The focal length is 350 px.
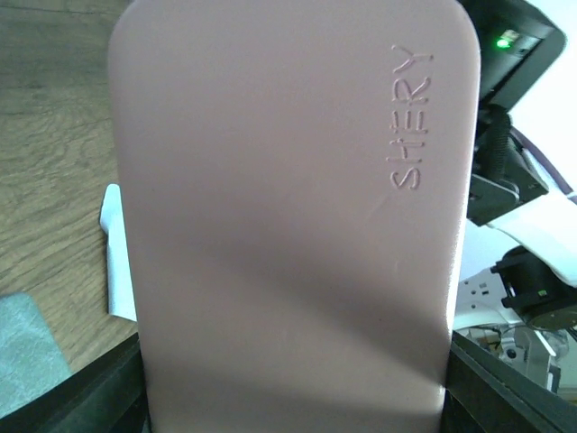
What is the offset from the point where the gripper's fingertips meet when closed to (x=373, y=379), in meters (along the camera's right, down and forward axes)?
(0.016, -0.001, -0.021)

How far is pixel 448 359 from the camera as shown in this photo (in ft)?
0.260

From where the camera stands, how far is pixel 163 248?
69 mm

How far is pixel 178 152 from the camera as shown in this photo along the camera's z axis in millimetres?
65

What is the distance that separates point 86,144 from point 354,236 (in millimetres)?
377

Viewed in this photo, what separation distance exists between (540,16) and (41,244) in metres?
0.382

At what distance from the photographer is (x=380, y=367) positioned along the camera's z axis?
0.073 m

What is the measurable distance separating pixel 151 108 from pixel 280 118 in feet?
0.077

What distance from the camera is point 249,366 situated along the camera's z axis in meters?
0.074

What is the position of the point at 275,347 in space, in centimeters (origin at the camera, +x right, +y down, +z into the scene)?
(-0.3, 2.6, 7.3)

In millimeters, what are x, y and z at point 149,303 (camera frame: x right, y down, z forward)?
(-29, 17, 71)

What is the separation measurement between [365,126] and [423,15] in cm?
2.1

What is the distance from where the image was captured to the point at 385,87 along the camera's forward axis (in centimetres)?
6.2

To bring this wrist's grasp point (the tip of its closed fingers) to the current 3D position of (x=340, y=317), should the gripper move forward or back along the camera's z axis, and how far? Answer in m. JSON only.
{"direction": "back", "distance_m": 0.024}

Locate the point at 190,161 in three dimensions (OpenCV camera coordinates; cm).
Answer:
(-1.9, -1.1, 6.5)

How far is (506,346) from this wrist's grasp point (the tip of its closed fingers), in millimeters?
1130

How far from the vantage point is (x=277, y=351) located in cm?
7.3

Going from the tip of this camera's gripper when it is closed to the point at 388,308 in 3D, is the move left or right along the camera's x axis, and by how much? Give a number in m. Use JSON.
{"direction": "right", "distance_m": 0.019}

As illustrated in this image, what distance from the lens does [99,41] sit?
1.366 ft

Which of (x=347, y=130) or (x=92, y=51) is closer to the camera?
(x=347, y=130)

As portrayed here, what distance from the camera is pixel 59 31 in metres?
0.372

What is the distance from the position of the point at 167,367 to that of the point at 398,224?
0.185 feet

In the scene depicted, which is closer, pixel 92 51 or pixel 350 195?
pixel 350 195
